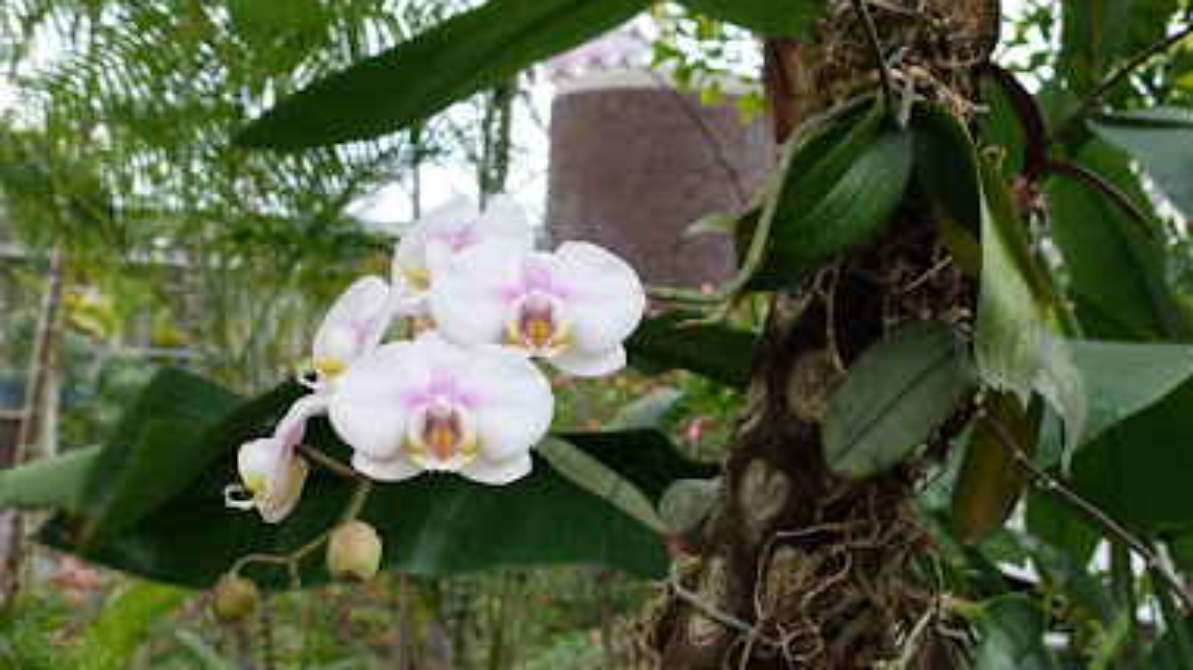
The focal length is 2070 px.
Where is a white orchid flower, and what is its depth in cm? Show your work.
Pixel: (439, 411)
Edge pixels: (330, 408), (552, 414)
Size in pixels = √((552 − 330)² + (414 − 408)²) = 222 px
True size ≈ 7.9 cm
Depth = focal length × true size / size in pixels = 2070 × 7.9 / 222 = 73.7 cm
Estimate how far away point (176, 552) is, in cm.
111.0
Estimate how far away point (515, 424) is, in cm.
73.7
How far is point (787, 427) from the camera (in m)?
0.901
